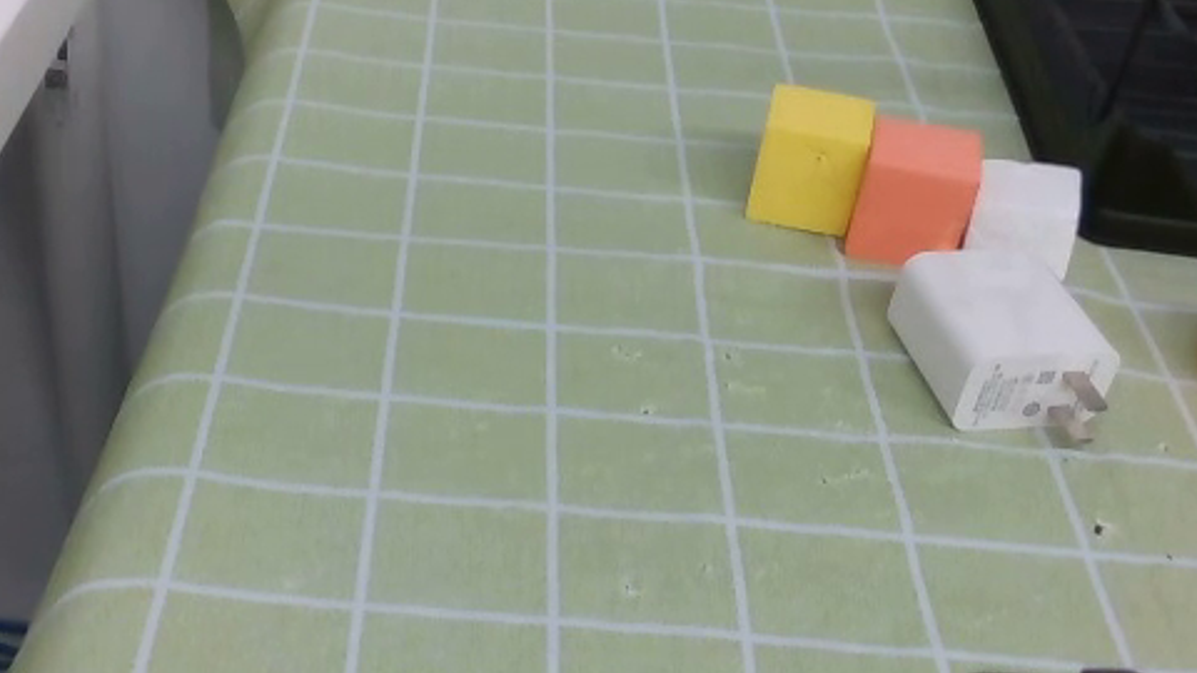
> Would pulling the white charger to the left bring it closer to the centre of the photo?
yes
> To keep the white block @ 1028,210 in view, which half of the photo should you cover, the right or left?
left
> In a selfie-style mirrored version of this photo, is the yellow block @ 811,158 on the right side?
no
> Suppose the yellow block @ 811,158 is moved to where the white block @ 1028,210 now sits. Which way does it go in the image, left or right?
right
